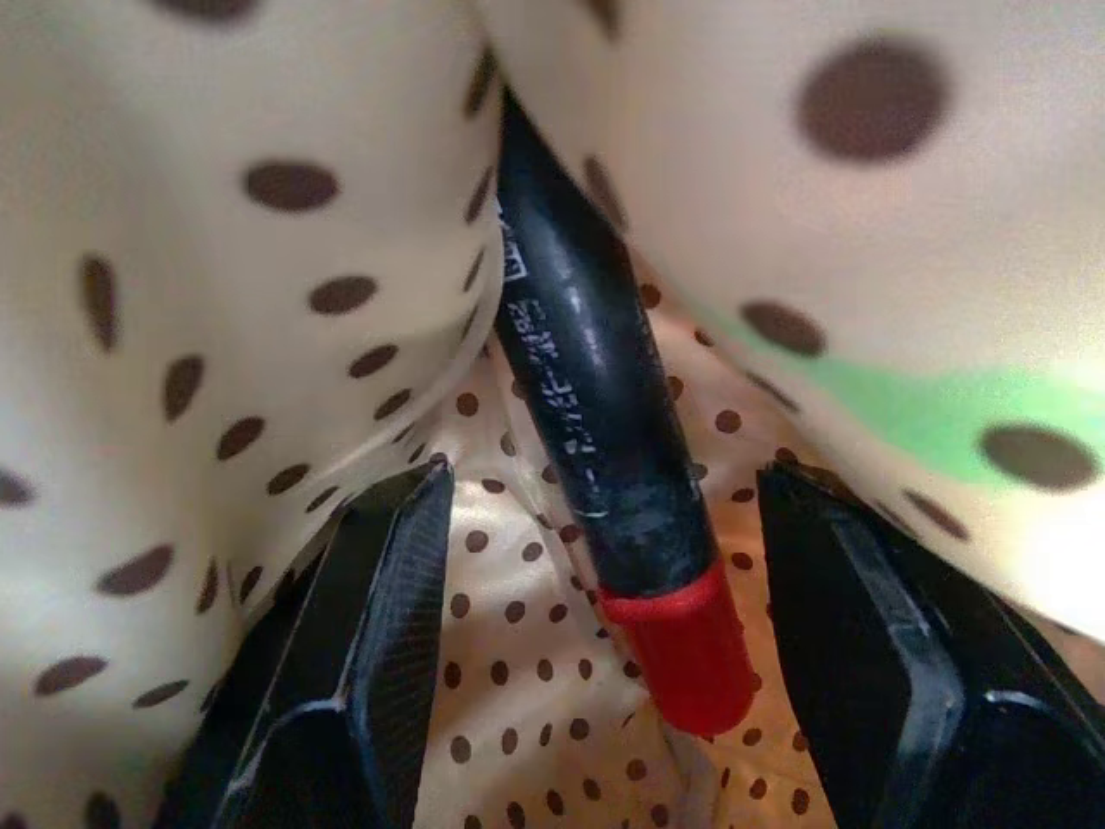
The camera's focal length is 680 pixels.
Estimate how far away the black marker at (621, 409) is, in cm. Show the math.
Actual size ≈ 2.0 cm
Endpoints: (541, 435), (669, 394)
Apparent size = sqrt((669 - 541)^2 + (435 - 394)^2) = 134 px
Depth = focal length * actual size / apparent size = 680 * 2.0 / 134 = 10.1 cm
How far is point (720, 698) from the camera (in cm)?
11.3
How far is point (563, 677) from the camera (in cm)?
15.1
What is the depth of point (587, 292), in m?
0.087
